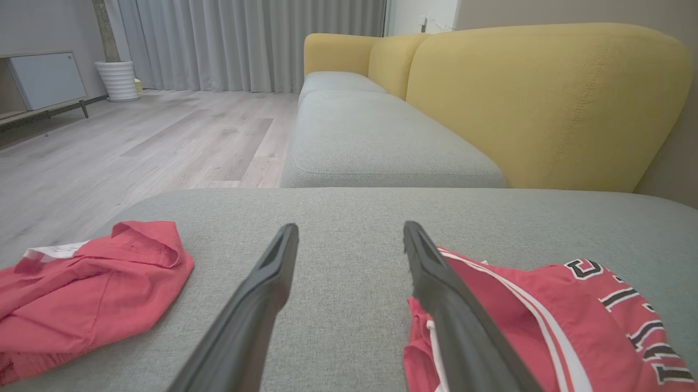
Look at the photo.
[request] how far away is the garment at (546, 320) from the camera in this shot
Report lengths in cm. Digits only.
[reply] 18.3
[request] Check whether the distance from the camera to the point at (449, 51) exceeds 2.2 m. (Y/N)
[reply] N
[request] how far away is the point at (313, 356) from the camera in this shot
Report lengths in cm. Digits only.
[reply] 19.9
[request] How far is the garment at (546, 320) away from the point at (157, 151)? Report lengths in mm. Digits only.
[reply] 1904
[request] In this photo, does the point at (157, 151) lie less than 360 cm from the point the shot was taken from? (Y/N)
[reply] Y
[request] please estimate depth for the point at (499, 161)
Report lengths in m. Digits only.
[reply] 0.756
